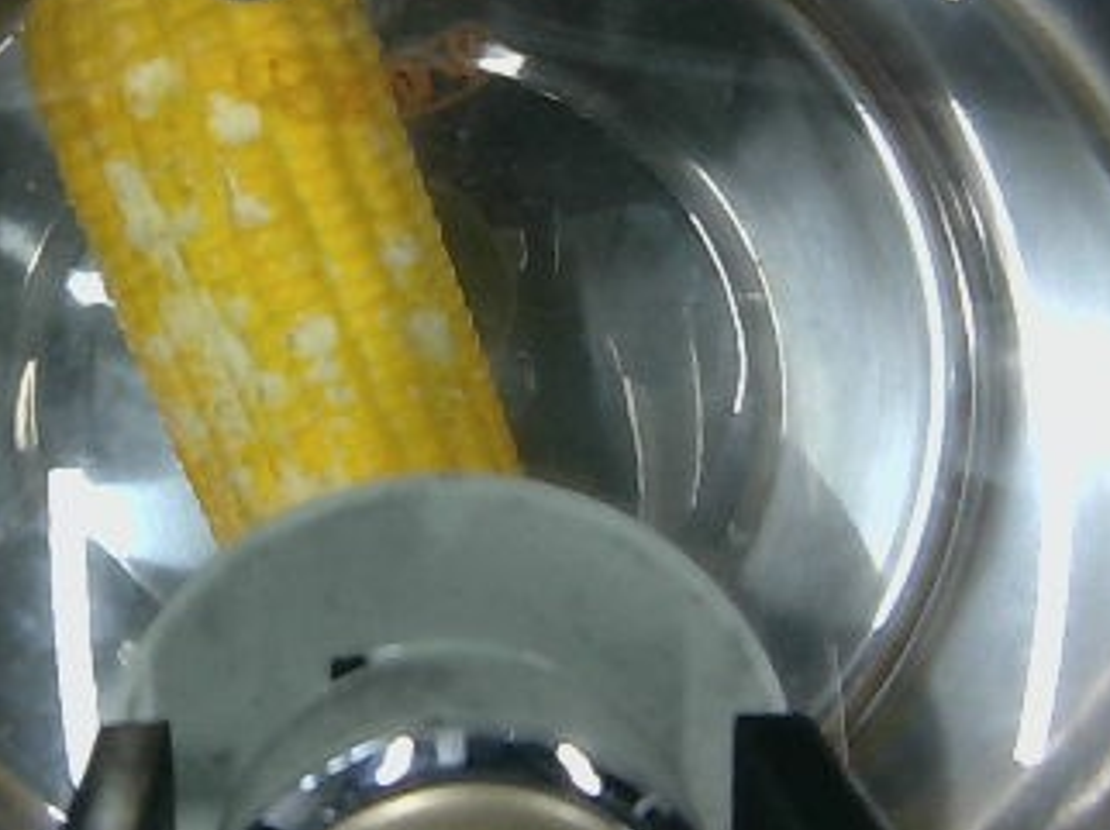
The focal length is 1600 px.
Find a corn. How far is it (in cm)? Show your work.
Location: (236, 156)
Edges: (106, 270), (416, 165)
Apparent size = √((416 − 106)² + (270 − 165)²) = 327 px
Actual size ≈ 4.7 cm
Depth = focal length × actual size ÷ apparent size = 1600 × 4.7 ÷ 327 = 23.0 cm
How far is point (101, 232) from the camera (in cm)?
23.0
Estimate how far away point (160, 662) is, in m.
0.160
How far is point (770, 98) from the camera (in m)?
0.256
